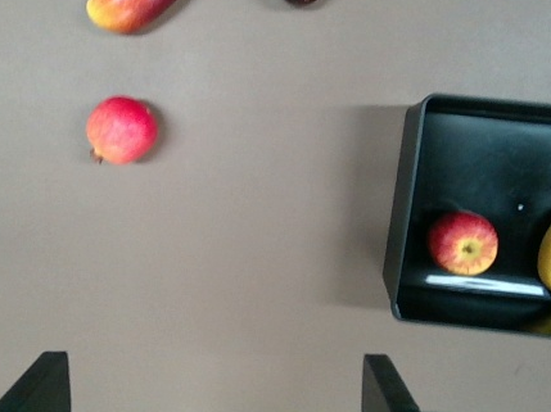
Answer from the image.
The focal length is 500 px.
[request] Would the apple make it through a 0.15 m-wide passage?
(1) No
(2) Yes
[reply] (2)
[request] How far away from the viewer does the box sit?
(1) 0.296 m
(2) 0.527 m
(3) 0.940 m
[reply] (2)
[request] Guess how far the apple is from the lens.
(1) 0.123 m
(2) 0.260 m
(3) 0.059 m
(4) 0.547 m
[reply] (4)
